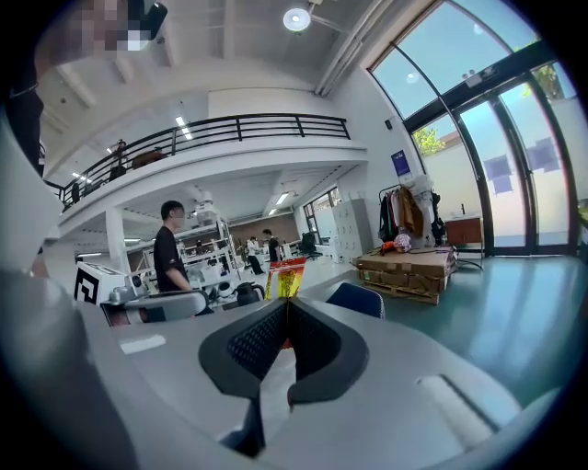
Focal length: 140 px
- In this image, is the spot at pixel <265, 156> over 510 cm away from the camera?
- no
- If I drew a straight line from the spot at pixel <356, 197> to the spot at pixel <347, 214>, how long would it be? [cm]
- Roughly 60.2 cm in a straight line.
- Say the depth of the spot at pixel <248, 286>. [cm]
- Roughly 79.4 cm from the viewpoint.
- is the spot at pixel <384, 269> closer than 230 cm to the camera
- yes
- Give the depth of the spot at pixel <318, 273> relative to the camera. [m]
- 3.873 m, roughly.
